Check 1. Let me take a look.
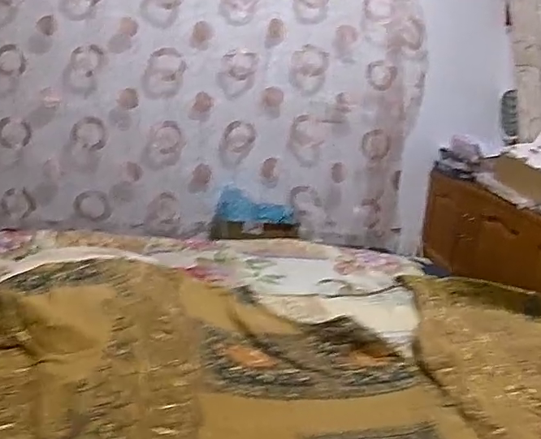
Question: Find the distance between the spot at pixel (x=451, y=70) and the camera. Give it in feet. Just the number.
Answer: 7.3

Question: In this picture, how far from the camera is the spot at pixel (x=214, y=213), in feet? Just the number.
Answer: 6.9

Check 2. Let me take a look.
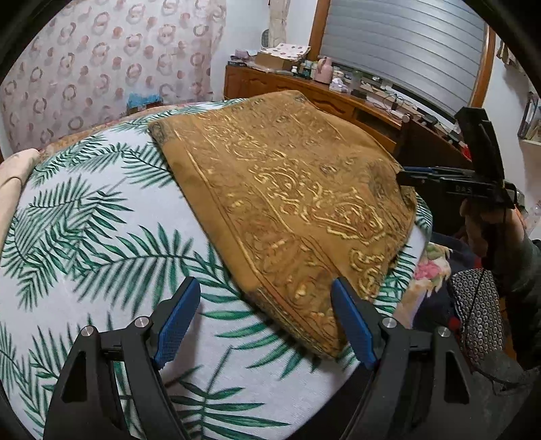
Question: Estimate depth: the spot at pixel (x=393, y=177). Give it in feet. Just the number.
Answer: 0.7

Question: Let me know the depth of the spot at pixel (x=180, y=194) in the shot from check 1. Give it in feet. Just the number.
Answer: 6.8

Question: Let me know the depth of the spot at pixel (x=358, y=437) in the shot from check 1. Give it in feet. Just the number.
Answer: 0.9

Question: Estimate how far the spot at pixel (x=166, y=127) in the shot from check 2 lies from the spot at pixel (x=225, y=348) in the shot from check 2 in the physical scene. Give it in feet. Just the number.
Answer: 0.8

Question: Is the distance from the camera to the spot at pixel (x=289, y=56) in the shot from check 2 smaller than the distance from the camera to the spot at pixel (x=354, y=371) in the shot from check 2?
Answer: no

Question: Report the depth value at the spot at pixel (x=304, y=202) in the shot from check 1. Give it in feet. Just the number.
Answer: 7.2

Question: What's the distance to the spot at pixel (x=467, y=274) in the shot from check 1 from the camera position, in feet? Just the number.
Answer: 6.7

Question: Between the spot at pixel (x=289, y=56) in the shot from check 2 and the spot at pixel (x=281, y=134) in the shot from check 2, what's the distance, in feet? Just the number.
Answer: 5.5

